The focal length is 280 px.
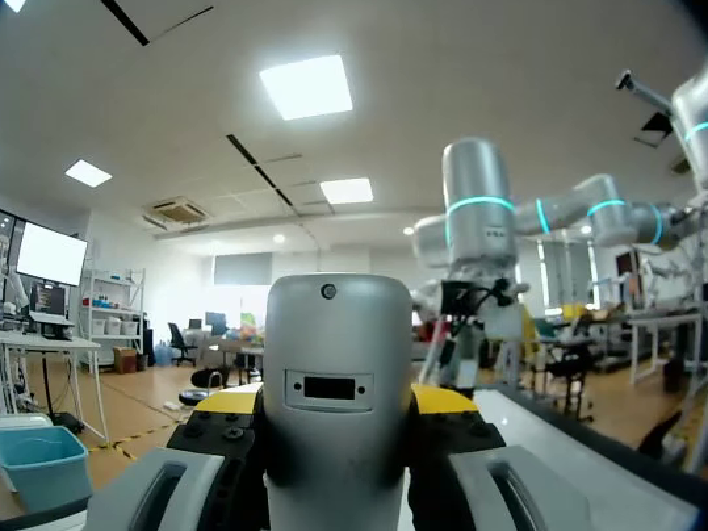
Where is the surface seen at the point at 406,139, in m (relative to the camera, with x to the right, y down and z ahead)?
(0.524, -1.229, 2.506)

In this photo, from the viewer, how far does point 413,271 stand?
4942 millimetres

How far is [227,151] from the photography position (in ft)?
8.050

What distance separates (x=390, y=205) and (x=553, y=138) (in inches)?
97.41

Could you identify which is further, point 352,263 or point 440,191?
point 352,263

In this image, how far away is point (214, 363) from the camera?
159.30 inches

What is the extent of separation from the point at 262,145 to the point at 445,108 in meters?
1.750

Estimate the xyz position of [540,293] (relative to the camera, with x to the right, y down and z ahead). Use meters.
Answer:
(3.397, 0.502, 4.229)

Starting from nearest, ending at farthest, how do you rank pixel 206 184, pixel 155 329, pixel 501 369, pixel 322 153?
pixel 501 369 < pixel 322 153 < pixel 206 184 < pixel 155 329

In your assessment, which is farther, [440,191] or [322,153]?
[440,191]

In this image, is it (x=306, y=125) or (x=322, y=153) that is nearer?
(x=306, y=125)

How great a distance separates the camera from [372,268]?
16.592ft

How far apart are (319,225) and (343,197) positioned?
3.064 feet

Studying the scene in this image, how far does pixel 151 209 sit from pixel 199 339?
2689 mm

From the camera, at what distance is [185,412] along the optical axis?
6.899ft

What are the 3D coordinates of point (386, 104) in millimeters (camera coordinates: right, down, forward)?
(284, -1331, 2021)

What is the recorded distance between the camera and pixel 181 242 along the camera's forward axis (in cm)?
464.2

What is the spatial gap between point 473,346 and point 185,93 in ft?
7.910

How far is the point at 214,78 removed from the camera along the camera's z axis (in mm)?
1517

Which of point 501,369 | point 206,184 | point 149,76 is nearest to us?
point 149,76

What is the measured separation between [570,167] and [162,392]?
5784 mm

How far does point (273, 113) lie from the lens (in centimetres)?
203.4

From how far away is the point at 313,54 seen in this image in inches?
58.18
